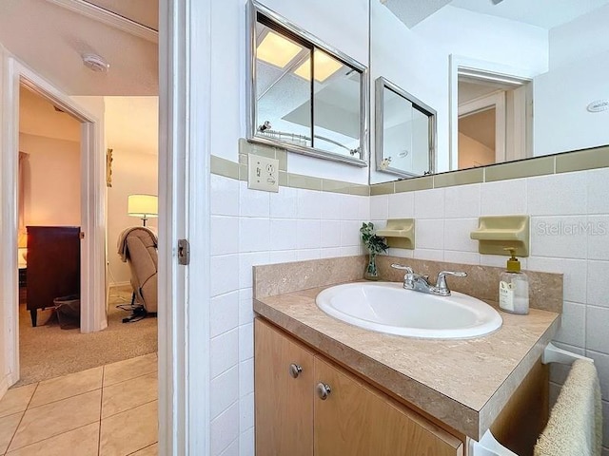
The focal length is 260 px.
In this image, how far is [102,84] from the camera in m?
1.75

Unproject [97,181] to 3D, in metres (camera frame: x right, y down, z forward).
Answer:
(-1.74, -0.39, 2.17)

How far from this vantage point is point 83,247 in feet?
6.98

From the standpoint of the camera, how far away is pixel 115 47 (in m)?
1.39

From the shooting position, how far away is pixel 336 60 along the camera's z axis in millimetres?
1064

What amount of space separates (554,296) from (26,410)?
2231 millimetres

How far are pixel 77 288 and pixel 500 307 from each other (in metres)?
3.23

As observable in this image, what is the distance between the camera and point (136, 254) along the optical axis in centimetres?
249

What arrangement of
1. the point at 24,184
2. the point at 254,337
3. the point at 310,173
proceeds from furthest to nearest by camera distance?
the point at 24,184
the point at 310,173
the point at 254,337

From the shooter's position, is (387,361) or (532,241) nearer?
(387,361)

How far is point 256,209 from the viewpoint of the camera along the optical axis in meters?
0.81

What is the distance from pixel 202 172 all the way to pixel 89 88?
74.0 inches

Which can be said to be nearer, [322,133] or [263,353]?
[263,353]

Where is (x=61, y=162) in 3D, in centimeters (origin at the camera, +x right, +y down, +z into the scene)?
(-315, -84, 334)

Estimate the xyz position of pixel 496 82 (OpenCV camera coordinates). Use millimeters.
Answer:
(680, -518, 917)

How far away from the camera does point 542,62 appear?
0.80 meters

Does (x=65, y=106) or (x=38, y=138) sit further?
(x=38, y=138)

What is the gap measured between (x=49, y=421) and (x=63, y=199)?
10.4 feet

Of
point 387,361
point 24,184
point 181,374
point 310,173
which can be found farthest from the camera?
point 24,184

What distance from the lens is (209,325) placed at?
697mm

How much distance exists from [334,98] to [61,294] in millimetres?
2897

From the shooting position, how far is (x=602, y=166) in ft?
2.07

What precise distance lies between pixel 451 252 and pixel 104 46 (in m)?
1.95
